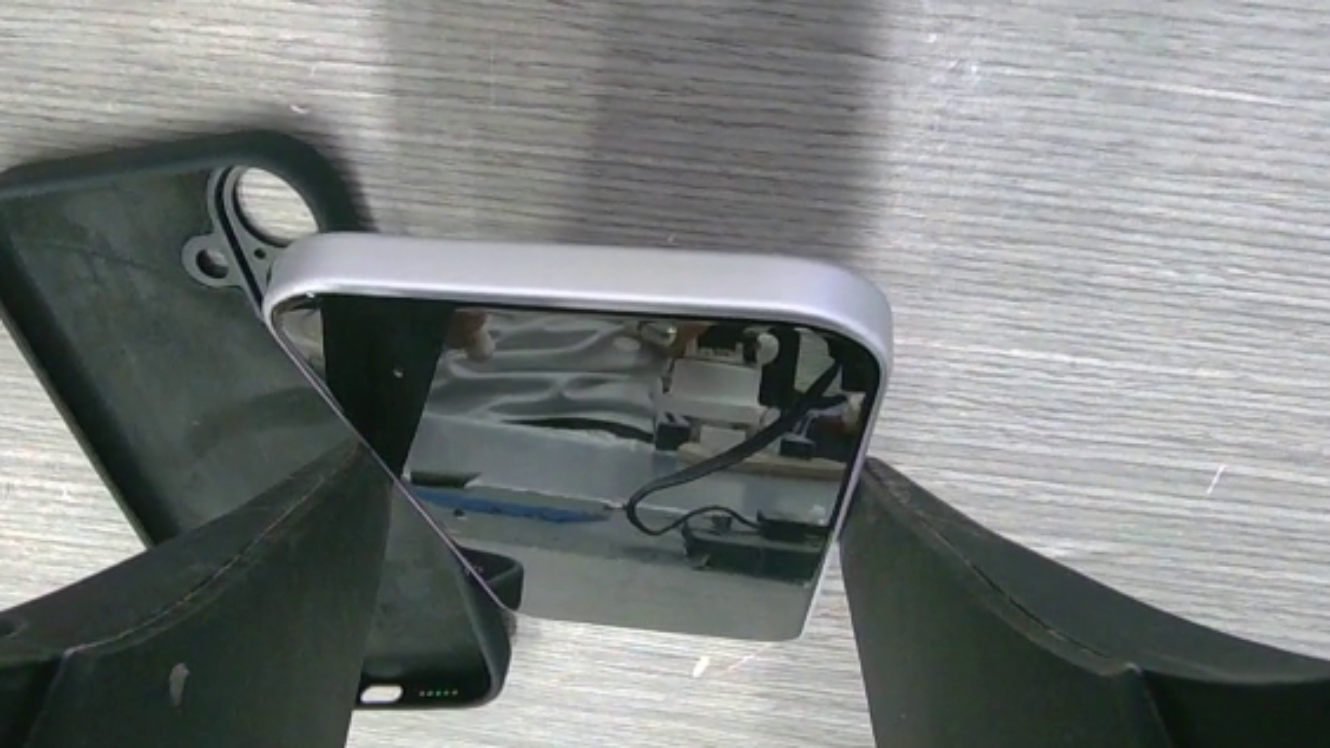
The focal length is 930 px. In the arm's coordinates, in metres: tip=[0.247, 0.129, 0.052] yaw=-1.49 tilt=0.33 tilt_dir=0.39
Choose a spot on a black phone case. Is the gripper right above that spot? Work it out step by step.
Black phone case: at (119, 263)
Going straight down, the gripper lands at: (611, 469)
Error right in the image ≈ -0.100 m
Error up in the image ≈ 0.014 m
Image right, in the arm's axes = (cos(yaw), sin(yaw)) = (cos(-1.49), sin(-1.49)) = (0.081, -0.997)
Image up, in the arm's axes = (-sin(yaw), cos(yaw)) = (0.997, 0.081)
Move = error right × image right + error up × image up = -0.100 × (0.081, -0.997) + 0.014 × (0.997, 0.081) = (0.006, 0.101) m
Target = tip + move = (0.247, 0.129) + (0.006, 0.101) = (0.253, 0.230) m
Length of the move = √(0.006² + 0.101²) = 0.101 m
Lined up (within 0.02 m)? 0.101 ≥ 0.02, so no
